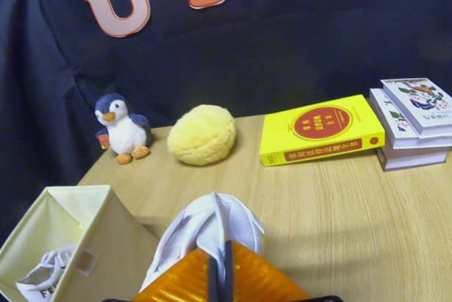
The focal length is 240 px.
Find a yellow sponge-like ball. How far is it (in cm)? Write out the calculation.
Location: (201, 136)
Opposite edges: (167, 135), (236, 135)
Size in pixels = 236 - 167 = 69 px
Physical size: about 16.2 cm
Depth = focal length * physical size / size in pixels = 240 * 16.2 / 69 = 56.3 cm
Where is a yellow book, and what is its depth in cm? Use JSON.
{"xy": [321, 129], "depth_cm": 47.5}
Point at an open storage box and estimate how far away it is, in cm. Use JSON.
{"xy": [109, 236], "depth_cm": 29.0}
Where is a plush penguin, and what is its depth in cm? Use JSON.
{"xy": [122, 127], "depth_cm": 65.9}
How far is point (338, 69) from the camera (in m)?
0.60
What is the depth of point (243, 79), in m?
0.73
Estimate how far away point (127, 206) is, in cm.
52.2
